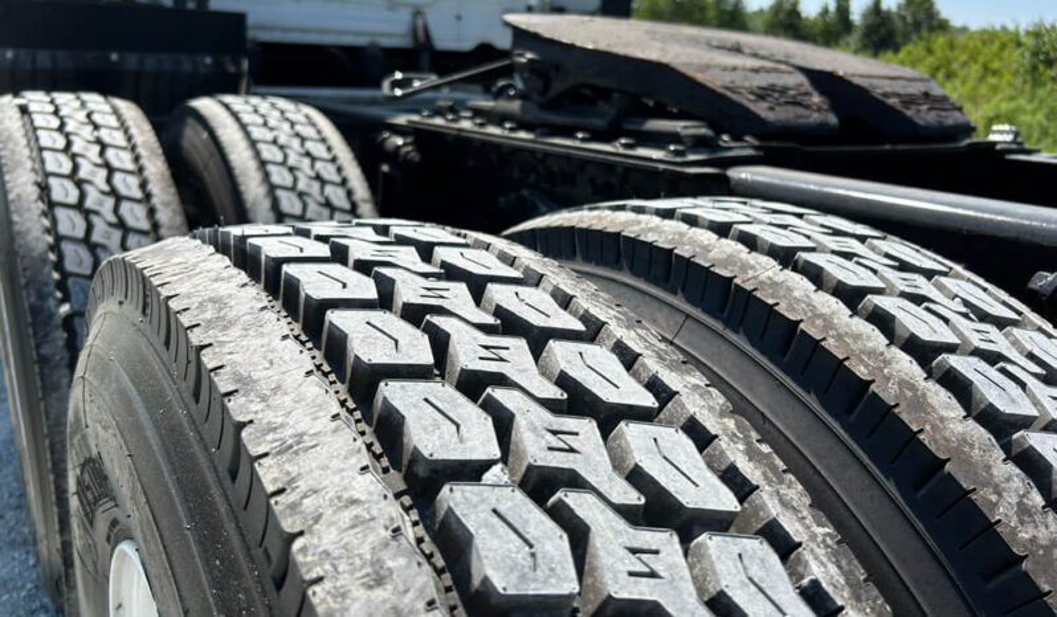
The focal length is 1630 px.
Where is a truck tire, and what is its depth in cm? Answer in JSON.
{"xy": [262, 163], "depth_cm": 260.1}
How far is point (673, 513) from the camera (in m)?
1.520
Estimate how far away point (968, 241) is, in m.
1.936
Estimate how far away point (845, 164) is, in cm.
236.1
